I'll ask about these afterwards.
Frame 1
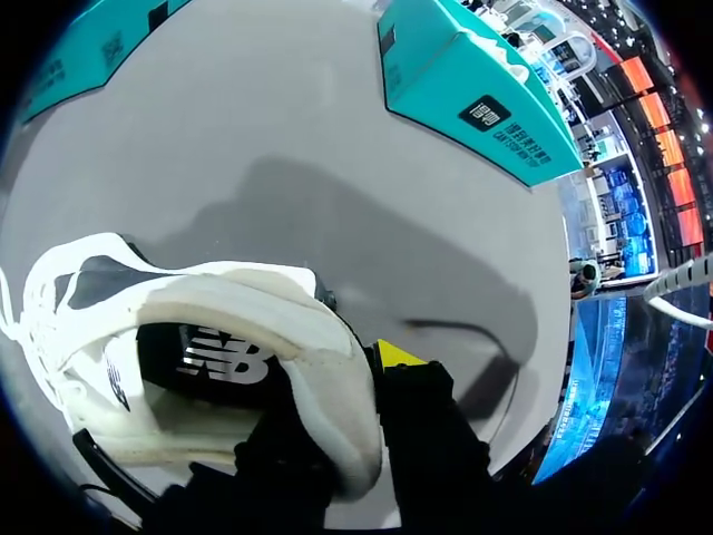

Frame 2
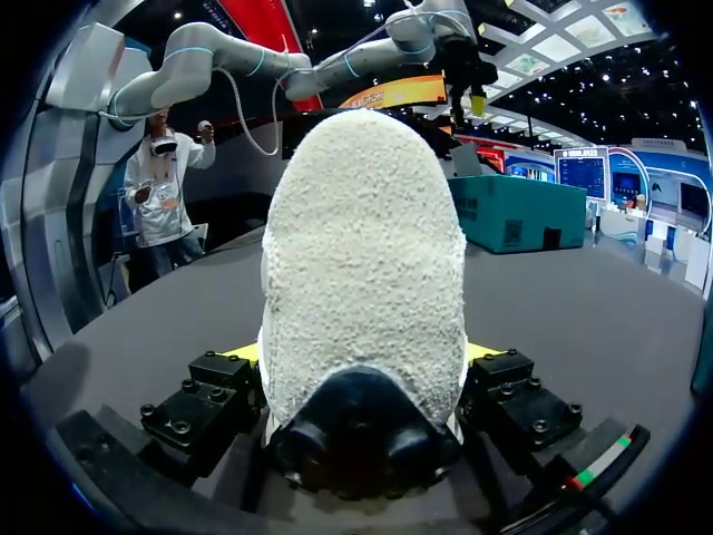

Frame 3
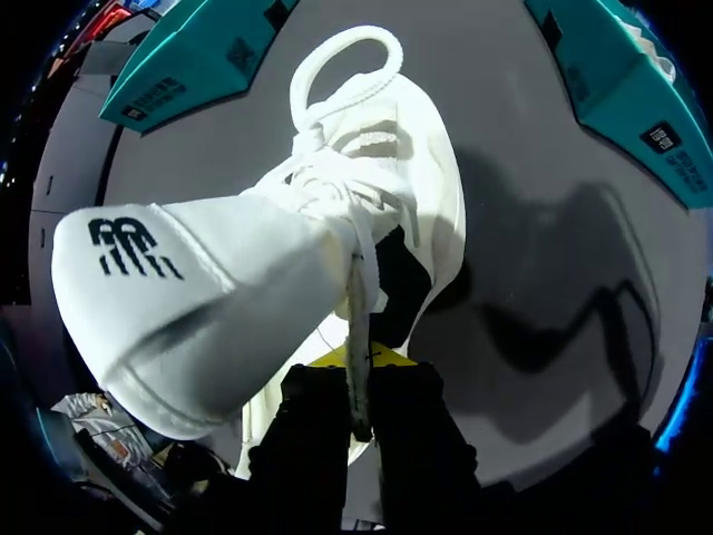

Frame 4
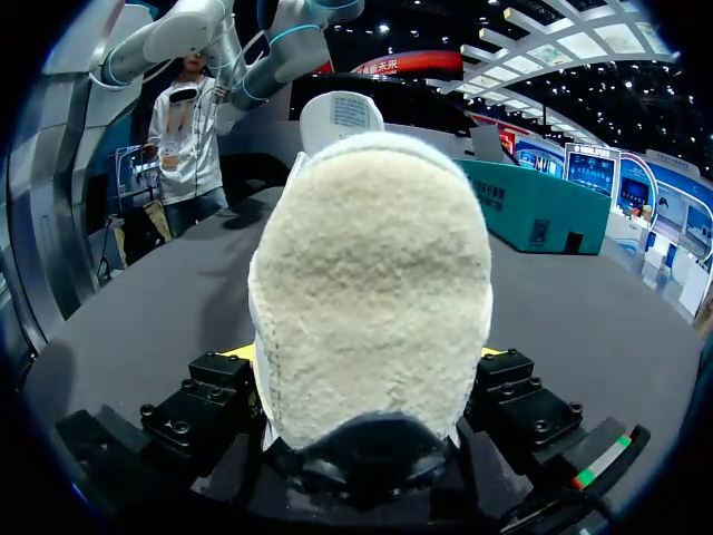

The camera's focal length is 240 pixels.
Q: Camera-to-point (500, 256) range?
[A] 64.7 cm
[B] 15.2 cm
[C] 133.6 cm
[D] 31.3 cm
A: [D] 31.3 cm
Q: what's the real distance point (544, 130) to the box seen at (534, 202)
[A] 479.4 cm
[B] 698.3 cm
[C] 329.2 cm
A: [B] 698.3 cm
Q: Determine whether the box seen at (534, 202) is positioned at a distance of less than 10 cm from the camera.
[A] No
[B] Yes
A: [A] No
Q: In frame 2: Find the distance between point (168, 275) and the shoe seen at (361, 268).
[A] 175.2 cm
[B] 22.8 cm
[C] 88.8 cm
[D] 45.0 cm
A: [D] 45.0 cm
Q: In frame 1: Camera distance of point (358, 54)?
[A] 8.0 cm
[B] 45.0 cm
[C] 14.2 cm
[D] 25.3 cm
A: [D] 25.3 cm
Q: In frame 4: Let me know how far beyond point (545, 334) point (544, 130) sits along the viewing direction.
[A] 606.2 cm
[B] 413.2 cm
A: [B] 413.2 cm
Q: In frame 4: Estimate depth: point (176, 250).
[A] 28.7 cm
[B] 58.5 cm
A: [A] 28.7 cm
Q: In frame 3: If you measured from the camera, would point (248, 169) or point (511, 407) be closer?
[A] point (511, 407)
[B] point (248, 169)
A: [A] point (511, 407)
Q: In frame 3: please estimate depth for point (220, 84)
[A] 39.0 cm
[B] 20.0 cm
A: [B] 20.0 cm
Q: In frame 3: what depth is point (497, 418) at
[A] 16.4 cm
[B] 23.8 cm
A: [A] 16.4 cm
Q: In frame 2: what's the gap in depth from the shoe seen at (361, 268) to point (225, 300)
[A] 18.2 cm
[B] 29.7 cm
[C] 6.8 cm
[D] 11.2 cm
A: [A] 18.2 cm
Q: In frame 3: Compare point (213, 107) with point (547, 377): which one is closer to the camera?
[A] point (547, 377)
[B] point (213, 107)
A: [A] point (547, 377)
